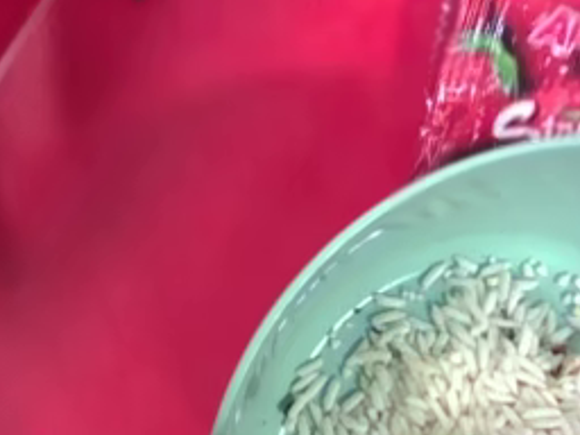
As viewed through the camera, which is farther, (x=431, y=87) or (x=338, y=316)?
(x=431, y=87)

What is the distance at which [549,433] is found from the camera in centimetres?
13.8

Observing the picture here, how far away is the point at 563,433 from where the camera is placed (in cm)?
13.8

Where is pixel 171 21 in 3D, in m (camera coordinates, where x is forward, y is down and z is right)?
(0.161, -0.043, -0.026)

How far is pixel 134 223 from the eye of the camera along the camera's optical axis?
156 mm

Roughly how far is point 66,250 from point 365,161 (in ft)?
0.220

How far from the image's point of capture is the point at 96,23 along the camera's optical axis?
0.160 metres

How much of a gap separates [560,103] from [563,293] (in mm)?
41

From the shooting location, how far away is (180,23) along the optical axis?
162 millimetres

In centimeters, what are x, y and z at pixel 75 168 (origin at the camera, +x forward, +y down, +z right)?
(15.6, -1.1, -4.7)

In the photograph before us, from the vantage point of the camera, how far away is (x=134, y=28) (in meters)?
0.160

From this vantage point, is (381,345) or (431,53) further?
(431,53)

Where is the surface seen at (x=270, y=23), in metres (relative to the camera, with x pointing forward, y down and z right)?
(0.164, -0.042, -0.005)

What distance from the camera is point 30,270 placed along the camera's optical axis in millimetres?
152

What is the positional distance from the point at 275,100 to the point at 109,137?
0.120 feet

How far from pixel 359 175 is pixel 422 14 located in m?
0.038

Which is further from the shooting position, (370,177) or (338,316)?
(370,177)

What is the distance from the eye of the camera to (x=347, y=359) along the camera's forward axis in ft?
0.455

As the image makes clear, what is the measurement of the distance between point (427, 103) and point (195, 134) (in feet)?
0.161

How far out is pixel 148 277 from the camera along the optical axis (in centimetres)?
15.5

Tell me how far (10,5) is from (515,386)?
0.127 meters
